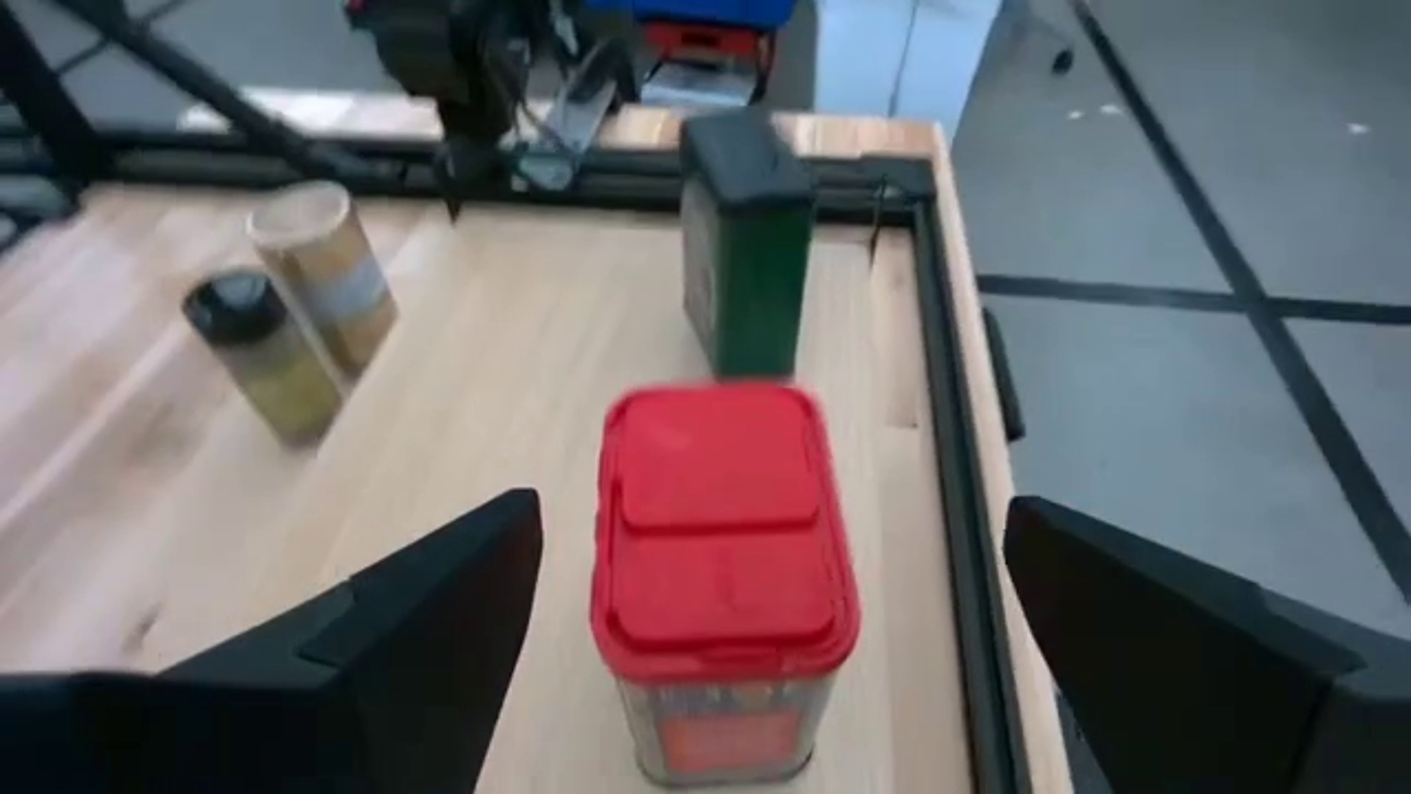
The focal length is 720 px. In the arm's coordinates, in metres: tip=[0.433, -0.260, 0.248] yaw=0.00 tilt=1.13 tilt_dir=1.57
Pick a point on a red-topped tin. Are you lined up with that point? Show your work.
Red-topped tin: at (722, 574)
Going straight down, the gripper lands at: (766, 598)
Offset right in the image ≈ -0.008 m
Offset up in the image ≈ 0.005 m
Image right, in the arm's axes = (cos(yaw), sin(yaw)) = (cos(0.00), sin(0.00)) = (1.000, 0.000)
Image up, in the arm's axes = (-sin(yaw), cos(yaw)) = (0.000, 1.000)
Move = offset right × image right + offset up × image up = -0.008 × (1.000, 0.000) + 0.005 × (0.000, 1.000) = (-0.008, 0.005) m
Target = tip + move = (0.433, -0.260) + (-0.008, 0.005) = (0.425, -0.255) m
Distance to move = √((-0.008)² + 0.005²) = 0.009 m
Lined up (within 0.02 m)? 0.009 < 0.02, so yes
